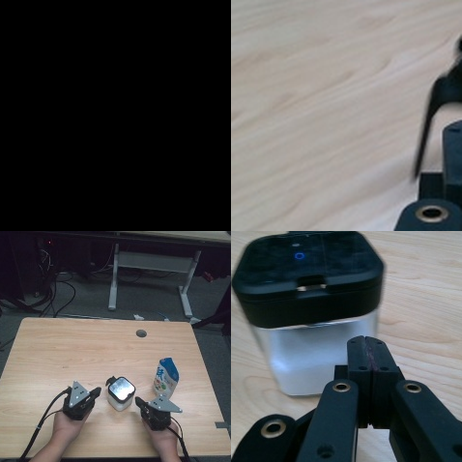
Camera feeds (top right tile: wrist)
### For this image, is pixel (459,153) less than 4cm away from the camera? (yes/no)
no

### How far is pixel (256,65) from where the picture was taken? Use a full sentence.
The distance from the camera to pixel (256,65) comes out to 32.3cm.

### Any idea how far pixel (405,197) is from pixel (371,196)? Use a full sentence.
The segment joining pixel (405,197) and pixel (371,196) has a length of 1.8cm.

### What's the distance from my viewpoint to pixel (371,196)? Use a full sentence.
The camera is separated from pixel (371,196) by 20.9cm.

### dist pixel (439,136) to pixel (459,153)? Use a full sentence.
Taking depth into account, pixel (439,136) and pixel (459,153) are 15.3cm apart.

### How far is pixel (321,178) from me, looking through this camera? Use a full sentence.
The camera sees pixel (321,178) at a depth of 22.3cm.

### is pixel (405,197) behind pixel (439,136) depth-wise
(yes/no)
no

### I need the actual distance from pixel (321,178) to pixel (233,67), not the on-screen one. Use a full sentence.
The direct distance between pixel (321,178) and pixel (233,67) works out to 14.1cm.

